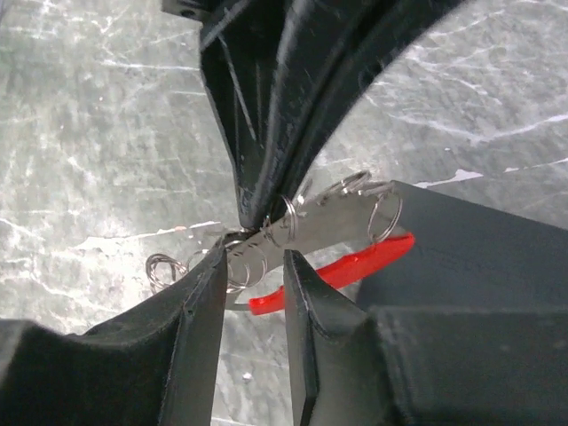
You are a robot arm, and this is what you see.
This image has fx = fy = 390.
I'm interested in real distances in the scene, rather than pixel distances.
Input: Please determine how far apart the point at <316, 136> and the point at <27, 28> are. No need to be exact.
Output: 17 inches.
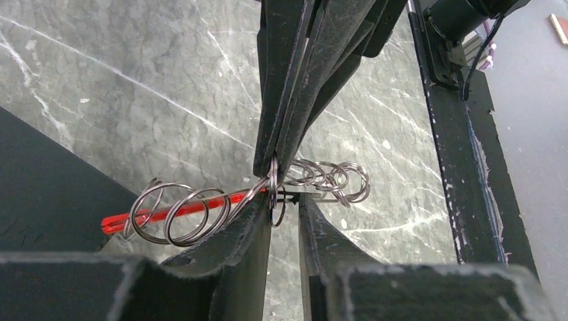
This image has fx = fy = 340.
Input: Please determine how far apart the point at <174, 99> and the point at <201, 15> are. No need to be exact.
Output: 4 inches.
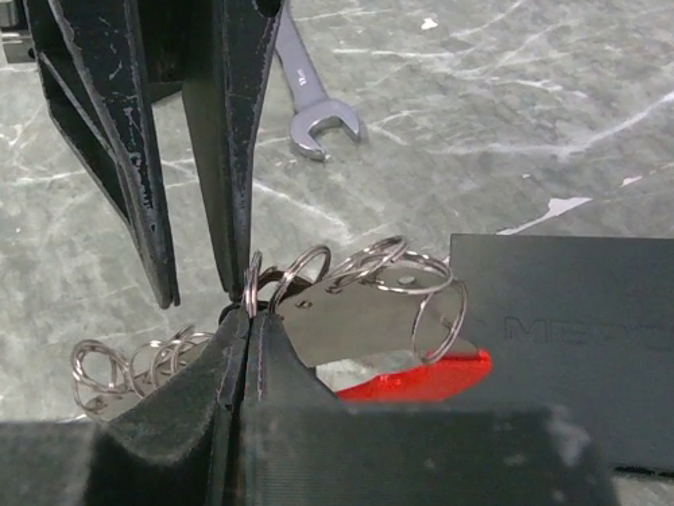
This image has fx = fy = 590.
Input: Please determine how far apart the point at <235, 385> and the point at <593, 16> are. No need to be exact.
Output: 16 inches.
